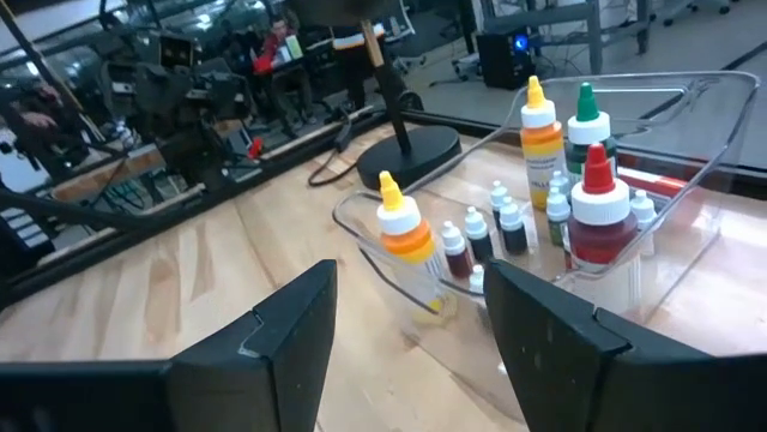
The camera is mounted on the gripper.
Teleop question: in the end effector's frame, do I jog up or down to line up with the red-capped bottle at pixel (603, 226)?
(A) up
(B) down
(B) down
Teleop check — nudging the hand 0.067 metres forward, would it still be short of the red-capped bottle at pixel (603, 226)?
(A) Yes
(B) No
(A) Yes
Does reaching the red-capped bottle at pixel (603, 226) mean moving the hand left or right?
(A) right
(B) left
(A) right
